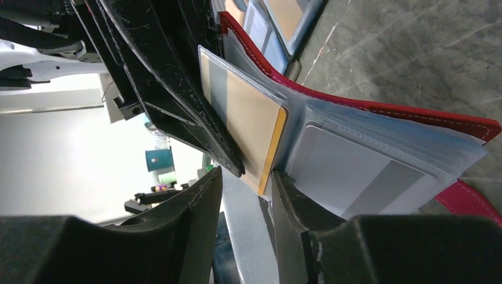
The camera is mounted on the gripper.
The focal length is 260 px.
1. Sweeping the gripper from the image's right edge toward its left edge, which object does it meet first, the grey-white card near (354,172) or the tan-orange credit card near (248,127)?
the grey-white card
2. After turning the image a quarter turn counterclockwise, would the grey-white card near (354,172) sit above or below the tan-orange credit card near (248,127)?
above
